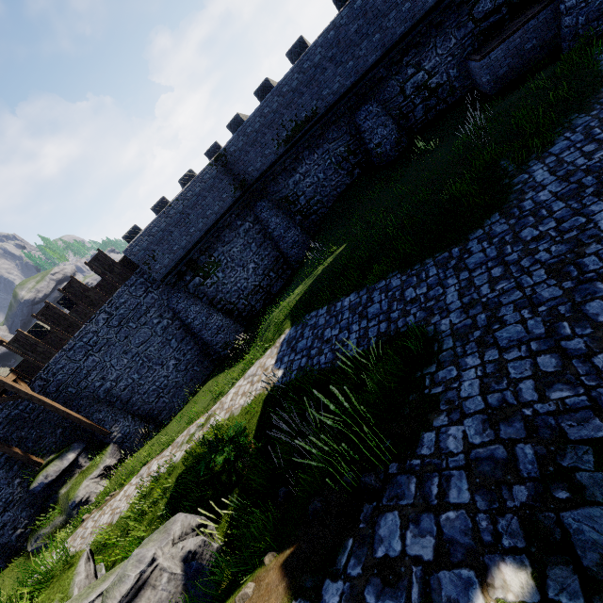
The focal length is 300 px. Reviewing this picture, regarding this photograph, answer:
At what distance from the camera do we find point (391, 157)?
53.4 feet

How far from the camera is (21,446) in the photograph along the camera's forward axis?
16.9 m

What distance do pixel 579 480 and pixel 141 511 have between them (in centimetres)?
1186

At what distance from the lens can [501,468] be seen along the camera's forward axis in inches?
124

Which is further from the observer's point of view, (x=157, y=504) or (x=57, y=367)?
(x=57, y=367)

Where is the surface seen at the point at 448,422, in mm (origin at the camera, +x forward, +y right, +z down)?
(4008, 1960, 1609)

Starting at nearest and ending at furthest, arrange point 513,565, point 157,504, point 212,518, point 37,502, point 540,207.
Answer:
1. point 513,565
2. point 540,207
3. point 212,518
4. point 157,504
5. point 37,502

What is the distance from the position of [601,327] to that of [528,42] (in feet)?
47.0

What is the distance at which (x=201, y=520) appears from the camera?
5961mm

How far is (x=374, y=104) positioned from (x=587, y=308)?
15.5m

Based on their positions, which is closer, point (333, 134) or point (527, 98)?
point (527, 98)

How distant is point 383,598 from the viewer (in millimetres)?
2615

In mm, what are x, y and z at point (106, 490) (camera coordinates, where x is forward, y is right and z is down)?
(14789, -9544, 9266)

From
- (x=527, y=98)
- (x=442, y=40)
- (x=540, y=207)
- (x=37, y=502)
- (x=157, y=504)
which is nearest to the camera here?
(x=540, y=207)

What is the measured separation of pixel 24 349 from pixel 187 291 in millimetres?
9084

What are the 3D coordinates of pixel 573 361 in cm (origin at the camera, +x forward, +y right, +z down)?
(379, 342, 75)

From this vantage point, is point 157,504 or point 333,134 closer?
point 157,504

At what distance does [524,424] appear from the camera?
3.44 meters

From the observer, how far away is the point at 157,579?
4340 mm

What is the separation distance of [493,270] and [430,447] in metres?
4.30

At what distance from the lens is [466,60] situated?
46.9ft

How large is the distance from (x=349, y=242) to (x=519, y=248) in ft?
24.9

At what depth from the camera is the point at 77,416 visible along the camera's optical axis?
17.3 m
